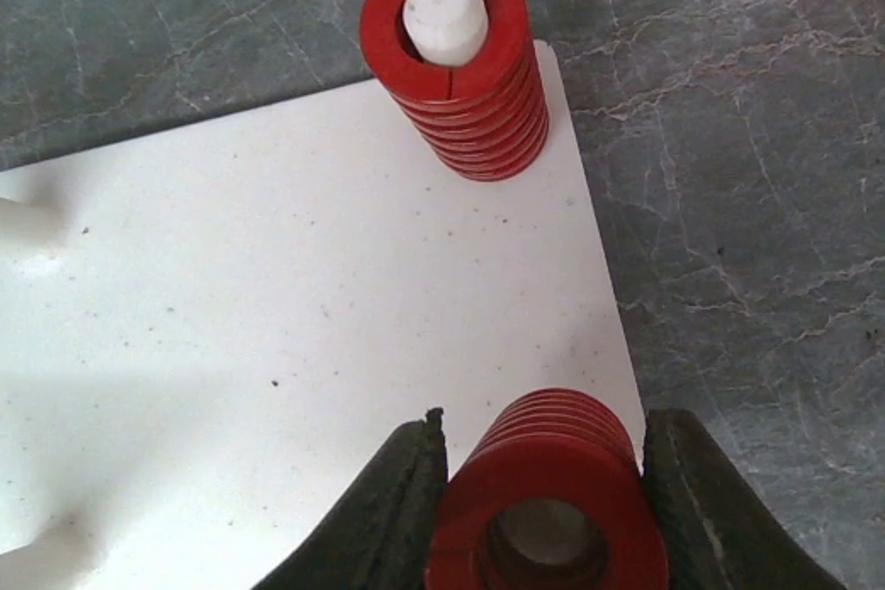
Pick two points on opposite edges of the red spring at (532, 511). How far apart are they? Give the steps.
Real size ≈ 2.6 cm
Opposite edges: (439, 511), (651, 511)
Size in the image = 651 − 439 = 212 px
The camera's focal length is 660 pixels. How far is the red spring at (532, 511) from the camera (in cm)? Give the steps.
Depth = focal length × real size ÷ size in the image = 660 × 2.6 ÷ 212 = 8.1 cm
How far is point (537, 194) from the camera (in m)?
0.158
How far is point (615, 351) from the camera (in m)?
0.149
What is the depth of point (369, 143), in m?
0.163
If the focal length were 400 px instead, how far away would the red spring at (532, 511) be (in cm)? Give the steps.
Depth = focal length × real size ÷ size in the image = 400 × 2.6 ÷ 212 = 4.9 cm
